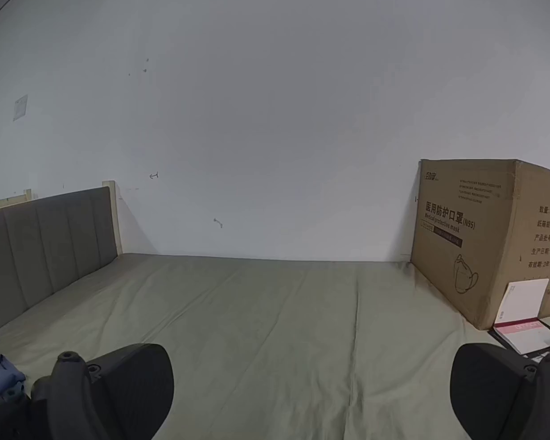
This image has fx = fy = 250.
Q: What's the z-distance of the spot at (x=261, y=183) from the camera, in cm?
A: It's 110.8 cm away.
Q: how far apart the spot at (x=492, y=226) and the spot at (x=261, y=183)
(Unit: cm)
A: Looks like 89.6 cm.
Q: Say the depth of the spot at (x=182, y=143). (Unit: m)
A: Roughly 1.108 m.
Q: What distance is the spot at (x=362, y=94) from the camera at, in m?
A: Roughly 0.981 m.
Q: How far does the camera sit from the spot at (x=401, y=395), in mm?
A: The camera is 366 mm from the spot at (x=401, y=395).
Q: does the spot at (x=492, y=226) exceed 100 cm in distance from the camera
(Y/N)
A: N
